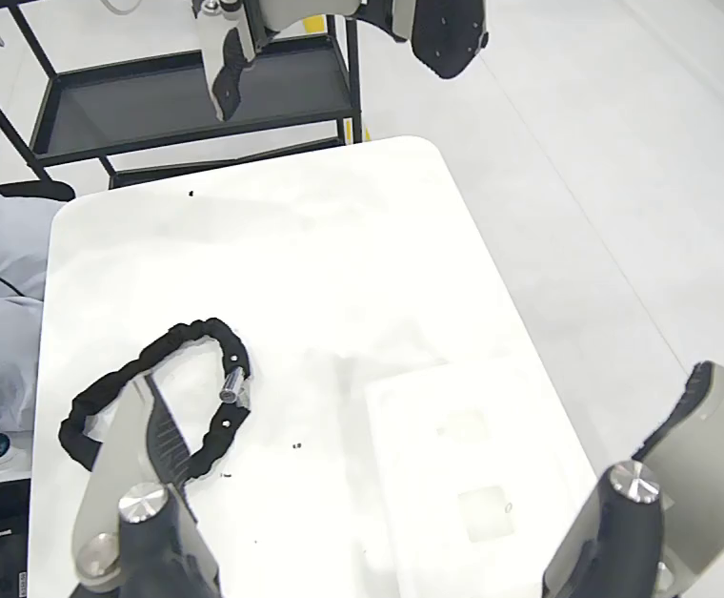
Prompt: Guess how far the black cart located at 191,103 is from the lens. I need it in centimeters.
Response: 116.3

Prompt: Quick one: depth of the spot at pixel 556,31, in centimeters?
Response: 213.8

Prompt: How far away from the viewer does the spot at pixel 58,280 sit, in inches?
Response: 25.6

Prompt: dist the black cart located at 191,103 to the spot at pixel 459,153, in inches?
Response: 36.4

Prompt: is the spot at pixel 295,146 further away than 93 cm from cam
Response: yep

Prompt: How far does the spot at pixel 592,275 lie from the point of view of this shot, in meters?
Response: 1.357

